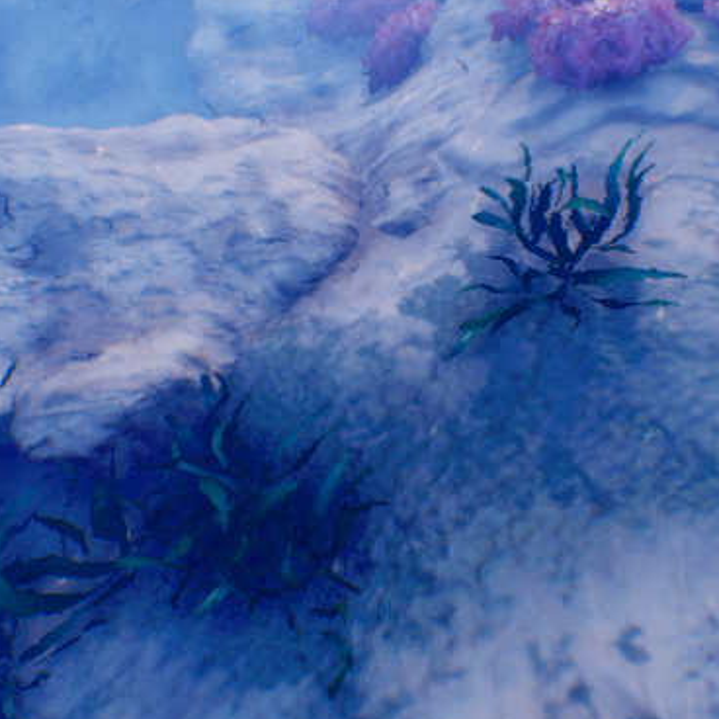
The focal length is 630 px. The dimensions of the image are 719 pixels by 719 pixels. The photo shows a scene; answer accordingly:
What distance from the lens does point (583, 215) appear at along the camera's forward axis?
544 centimetres

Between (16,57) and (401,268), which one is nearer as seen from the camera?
(401,268)

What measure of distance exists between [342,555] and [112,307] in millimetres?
3470

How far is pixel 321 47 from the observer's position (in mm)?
11029

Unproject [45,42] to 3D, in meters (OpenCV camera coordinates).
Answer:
(-7.67, -7.80, 14.64)

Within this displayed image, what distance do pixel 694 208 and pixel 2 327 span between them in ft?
22.1

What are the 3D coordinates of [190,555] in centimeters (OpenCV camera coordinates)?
(-121, 137, 489)

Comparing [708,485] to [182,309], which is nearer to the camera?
[708,485]

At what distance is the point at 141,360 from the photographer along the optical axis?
574cm

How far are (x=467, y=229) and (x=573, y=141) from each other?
4.57 ft

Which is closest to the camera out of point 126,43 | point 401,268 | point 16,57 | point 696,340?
point 696,340

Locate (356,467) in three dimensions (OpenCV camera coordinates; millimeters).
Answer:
(-10, 793, 5017)

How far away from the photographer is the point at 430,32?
8.50 m

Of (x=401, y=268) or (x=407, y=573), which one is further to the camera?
(x=401, y=268)

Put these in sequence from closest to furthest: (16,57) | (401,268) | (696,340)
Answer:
(696,340) < (401,268) < (16,57)

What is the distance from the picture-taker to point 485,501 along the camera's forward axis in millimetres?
4443

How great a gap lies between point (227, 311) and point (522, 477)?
3352 mm

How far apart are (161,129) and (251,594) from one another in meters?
5.90

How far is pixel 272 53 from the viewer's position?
37.4ft

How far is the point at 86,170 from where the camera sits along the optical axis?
696cm

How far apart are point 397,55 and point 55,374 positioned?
6.27m

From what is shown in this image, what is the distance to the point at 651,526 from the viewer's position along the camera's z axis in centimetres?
392

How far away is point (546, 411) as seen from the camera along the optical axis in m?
4.55
